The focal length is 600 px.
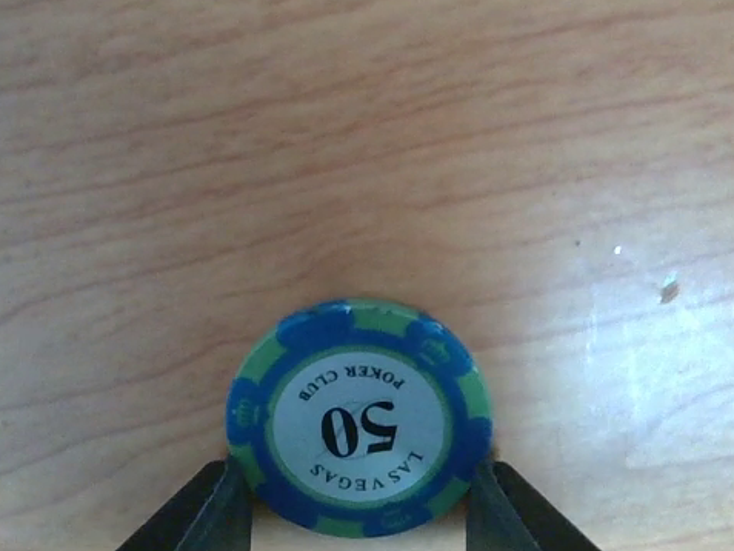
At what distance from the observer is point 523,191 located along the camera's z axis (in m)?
0.082

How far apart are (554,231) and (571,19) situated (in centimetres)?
2.7

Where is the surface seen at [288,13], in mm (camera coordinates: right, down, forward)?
(-10, -33, 76)

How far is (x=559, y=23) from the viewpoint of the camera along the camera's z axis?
0.250 ft

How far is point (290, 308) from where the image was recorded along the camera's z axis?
0.087 meters

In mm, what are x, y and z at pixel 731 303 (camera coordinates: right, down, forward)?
(53, 4, 87)

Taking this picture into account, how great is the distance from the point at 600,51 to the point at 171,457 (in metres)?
0.085

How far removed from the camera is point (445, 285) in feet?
0.282

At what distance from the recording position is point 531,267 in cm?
8.5

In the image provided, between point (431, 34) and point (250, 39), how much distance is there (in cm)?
2.3

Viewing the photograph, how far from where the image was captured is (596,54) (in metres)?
0.077

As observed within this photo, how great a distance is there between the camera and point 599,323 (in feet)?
0.288

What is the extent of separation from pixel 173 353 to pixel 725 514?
0.092 metres

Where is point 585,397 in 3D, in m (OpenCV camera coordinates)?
(0.033, 0.019, 0.091)

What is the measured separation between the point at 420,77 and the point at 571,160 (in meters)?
0.023

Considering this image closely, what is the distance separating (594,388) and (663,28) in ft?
0.166

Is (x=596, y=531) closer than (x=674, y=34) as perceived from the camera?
No

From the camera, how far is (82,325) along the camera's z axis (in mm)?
88

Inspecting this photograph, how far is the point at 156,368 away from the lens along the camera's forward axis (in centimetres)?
9.0
